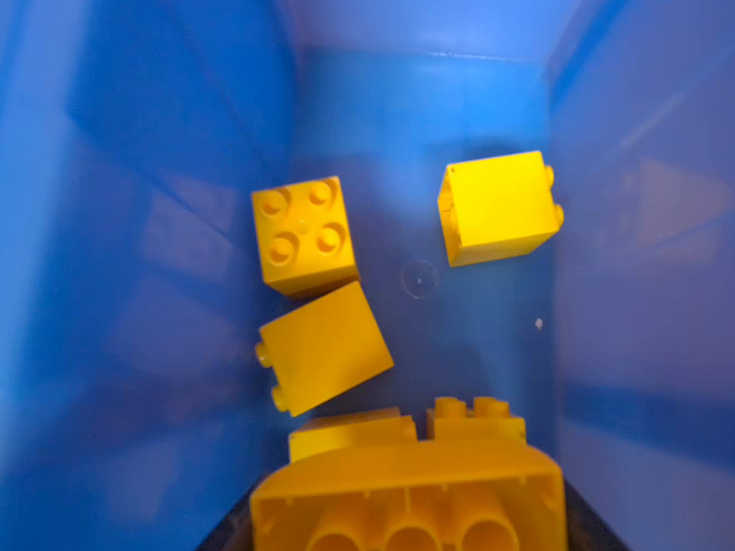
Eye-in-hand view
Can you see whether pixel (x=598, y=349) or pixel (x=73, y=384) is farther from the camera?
Pixel (x=598, y=349)
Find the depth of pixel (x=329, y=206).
0.131m
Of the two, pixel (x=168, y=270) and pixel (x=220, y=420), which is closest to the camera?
Pixel (x=168, y=270)
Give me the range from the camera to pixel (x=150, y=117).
0.086m
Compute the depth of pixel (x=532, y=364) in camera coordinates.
0.154m
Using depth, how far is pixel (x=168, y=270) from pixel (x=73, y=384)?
0.030m
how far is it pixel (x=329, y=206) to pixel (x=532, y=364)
0.107m
